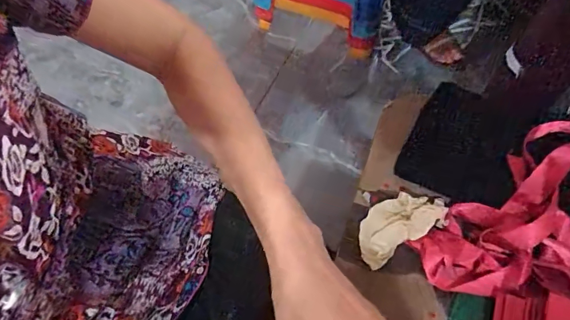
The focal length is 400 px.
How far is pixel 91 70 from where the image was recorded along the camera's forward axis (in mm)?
1076

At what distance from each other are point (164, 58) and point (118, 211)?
174 millimetres

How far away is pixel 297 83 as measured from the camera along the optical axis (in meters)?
1.122

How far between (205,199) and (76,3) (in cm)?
28.0

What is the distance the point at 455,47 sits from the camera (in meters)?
1.033

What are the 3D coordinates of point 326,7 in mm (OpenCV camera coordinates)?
(107, -394, 1022)

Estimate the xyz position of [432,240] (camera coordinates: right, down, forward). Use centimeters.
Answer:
(13.2, 7.3, 35.5)

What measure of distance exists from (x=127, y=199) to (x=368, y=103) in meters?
0.727

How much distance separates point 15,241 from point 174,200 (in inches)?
8.53

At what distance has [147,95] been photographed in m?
1.060

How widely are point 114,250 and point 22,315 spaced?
96 millimetres

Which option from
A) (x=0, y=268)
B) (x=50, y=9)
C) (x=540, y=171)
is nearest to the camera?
(x=50, y=9)

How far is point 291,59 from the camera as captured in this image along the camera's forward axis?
3.723 ft

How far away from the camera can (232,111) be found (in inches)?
12.71

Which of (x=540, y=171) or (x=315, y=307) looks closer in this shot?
(x=315, y=307)

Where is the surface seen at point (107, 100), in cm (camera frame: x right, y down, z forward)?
(-46.1, -15.4, 103.1)

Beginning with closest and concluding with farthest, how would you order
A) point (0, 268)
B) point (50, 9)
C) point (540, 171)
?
point (50, 9) < point (0, 268) < point (540, 171)

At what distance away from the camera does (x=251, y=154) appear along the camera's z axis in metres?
0.312

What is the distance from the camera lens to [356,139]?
990 mm

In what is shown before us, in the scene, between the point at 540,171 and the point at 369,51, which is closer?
the point at 540,171

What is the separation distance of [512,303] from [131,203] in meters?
0.373

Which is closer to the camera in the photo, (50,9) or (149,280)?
(50,9)

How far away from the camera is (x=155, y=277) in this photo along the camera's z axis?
1.431 feet
